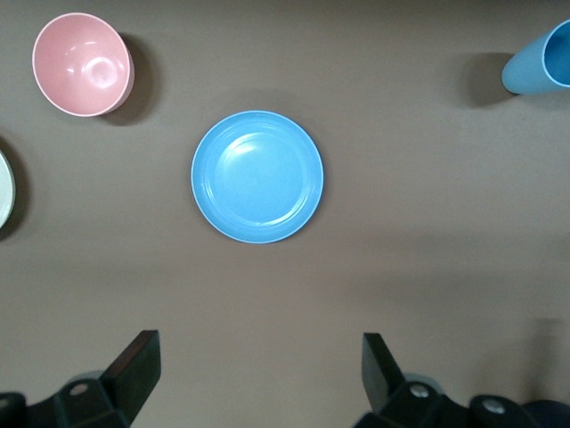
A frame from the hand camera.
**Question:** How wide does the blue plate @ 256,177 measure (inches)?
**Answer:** 7.8

